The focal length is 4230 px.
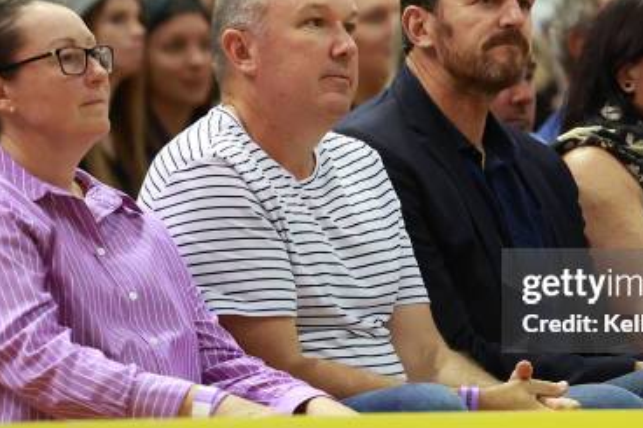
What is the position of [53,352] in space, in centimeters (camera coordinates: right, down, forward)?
(-49, 25, 776)

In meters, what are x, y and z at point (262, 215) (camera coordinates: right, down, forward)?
(-0.13, 0.00, 9.25)

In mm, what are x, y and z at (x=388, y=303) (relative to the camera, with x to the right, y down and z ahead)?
(155, 205, 9735)

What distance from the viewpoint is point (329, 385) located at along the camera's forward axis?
362 inches

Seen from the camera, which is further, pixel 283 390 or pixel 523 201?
pixel 523 201

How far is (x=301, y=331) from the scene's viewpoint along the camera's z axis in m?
9.45

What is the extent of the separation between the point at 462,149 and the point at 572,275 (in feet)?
1.66

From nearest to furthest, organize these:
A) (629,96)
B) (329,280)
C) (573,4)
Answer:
(329,280)
(629,96)
(573,4)

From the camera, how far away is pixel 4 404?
26.1 ft

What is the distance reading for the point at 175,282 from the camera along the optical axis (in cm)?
864

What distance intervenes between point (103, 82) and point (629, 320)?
2063mm

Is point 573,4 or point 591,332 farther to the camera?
point 573,4

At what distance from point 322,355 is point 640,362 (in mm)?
1051

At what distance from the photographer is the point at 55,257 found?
8.16m

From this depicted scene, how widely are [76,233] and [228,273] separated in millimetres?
860

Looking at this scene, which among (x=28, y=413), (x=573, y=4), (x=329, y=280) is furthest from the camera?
(x=573, y=4)

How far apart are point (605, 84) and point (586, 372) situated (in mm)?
1512

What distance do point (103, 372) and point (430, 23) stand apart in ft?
10.4

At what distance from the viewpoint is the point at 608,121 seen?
11181 millimetres

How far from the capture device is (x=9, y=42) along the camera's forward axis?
8.57 metres

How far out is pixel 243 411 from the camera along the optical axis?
798 centimetres

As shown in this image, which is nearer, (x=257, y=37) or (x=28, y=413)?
(x=28, y=413)

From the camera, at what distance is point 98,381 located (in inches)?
307
